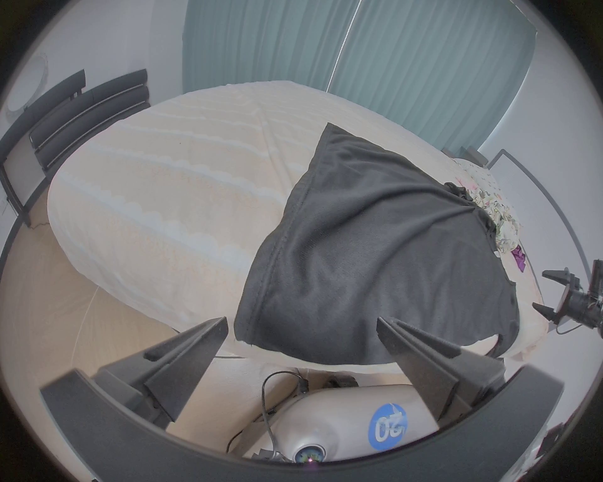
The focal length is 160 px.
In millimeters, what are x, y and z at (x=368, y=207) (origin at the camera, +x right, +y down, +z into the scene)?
(78, -37, 175)

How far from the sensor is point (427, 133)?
1175 mm

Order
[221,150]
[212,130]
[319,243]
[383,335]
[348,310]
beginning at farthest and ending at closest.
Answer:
1. [212,130]
2. [221,150]
3. [319,243]
4. [348,310]
5. [383,335]

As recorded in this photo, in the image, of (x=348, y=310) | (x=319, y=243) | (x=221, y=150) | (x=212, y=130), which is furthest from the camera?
(x=212, y=130)

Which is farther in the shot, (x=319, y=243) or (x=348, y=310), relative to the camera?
(x=319, y=243)

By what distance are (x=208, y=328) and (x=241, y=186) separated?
130mm

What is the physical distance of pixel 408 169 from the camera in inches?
12.24

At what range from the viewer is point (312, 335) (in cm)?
9.8

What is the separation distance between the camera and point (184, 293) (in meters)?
0.102

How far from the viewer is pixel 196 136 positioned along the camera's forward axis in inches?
7.45

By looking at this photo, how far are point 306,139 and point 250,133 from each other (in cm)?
9.7

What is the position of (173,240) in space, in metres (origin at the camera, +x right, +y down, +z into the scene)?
(-0.100, 0.000, 0.108)

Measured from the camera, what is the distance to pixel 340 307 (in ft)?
0.359

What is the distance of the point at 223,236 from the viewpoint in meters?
0.120

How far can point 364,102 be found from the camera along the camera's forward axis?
1.147 meters

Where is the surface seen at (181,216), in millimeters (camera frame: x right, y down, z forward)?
(-100, -20, 118)

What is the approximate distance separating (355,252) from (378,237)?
37mm

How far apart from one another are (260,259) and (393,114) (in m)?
1.819

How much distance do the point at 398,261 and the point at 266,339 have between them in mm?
133

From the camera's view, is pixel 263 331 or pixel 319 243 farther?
pixel 319 243

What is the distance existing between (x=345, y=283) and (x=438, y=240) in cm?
18.2

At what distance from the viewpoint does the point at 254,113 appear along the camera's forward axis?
0.278 metres

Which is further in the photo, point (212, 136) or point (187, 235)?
point (212, 136)
